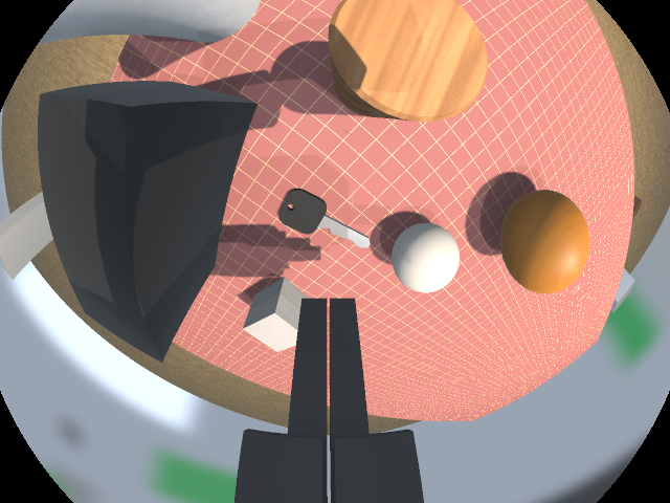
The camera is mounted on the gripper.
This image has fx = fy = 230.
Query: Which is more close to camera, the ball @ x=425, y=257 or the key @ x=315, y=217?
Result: The ball
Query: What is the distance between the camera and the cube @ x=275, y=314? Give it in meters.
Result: About 0.130 m
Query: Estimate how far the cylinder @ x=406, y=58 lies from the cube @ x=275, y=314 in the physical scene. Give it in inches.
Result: About 5.3 in
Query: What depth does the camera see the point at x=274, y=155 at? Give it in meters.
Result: About 0.110 m
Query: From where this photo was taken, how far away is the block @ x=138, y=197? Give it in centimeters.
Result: About 4.1 cm
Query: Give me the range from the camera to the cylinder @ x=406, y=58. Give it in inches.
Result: About 1.3 in
